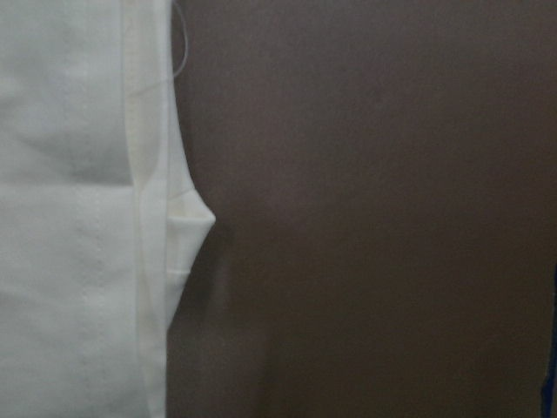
In the comparison between the surface at (257, 170) and the surface at (447, 132), the closer to the camera is the surface at (257, 170).
In camera coordinates, the surface at (405, 208) has a depth of 19.1 cm.
The estimated depth of the surface at (237, 210) from the camera is 16.7 cm.
